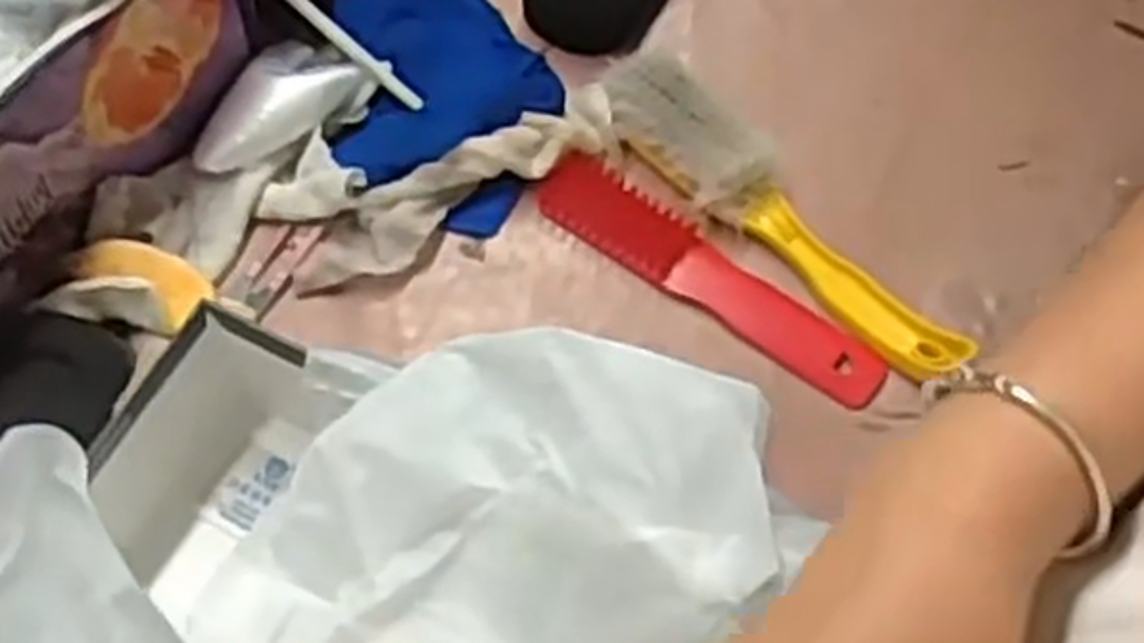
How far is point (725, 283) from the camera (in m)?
0.696
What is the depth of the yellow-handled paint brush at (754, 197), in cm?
70.1
